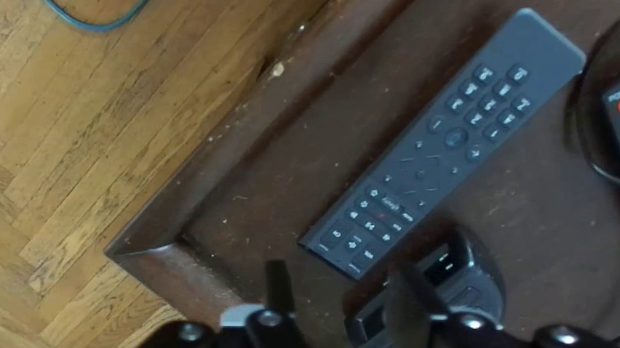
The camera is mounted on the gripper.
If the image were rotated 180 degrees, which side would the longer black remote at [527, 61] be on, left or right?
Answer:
left
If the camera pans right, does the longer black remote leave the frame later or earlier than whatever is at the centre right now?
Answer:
later
